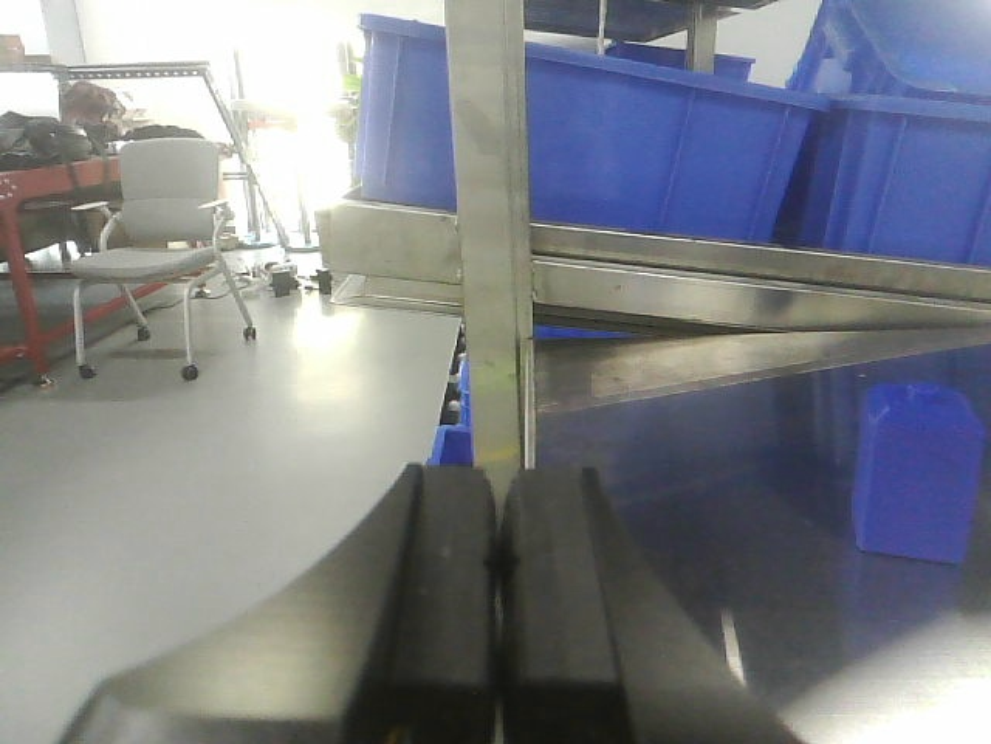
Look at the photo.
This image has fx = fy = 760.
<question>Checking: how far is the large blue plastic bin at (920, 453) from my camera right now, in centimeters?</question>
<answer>Approx. 34.7 centimeters</answer>
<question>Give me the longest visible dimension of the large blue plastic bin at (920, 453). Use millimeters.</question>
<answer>Approx. 80 millimeters</answer>
